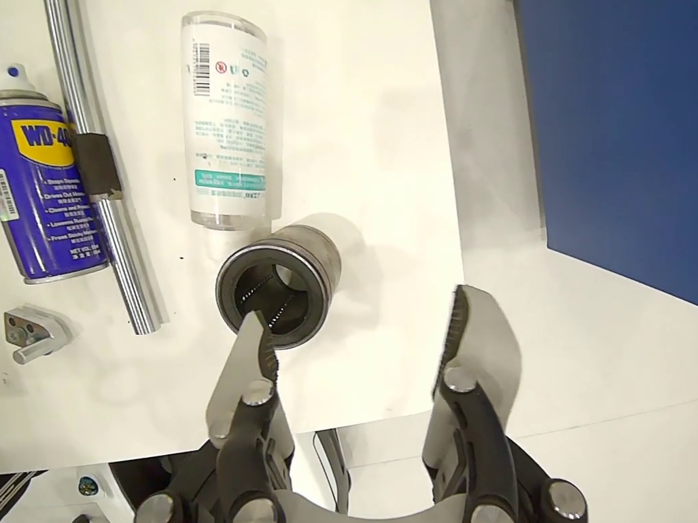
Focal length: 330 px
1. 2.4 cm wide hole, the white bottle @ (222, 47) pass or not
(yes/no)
No
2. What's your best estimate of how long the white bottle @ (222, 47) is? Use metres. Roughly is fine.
I'd say 0.10 m.
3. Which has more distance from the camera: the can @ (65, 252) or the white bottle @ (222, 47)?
The can is more distant.
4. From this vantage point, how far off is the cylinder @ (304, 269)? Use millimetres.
Depth: 149 mm.
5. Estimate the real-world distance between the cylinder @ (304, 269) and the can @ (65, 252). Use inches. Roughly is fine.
Roughly 6 in in a straight line.
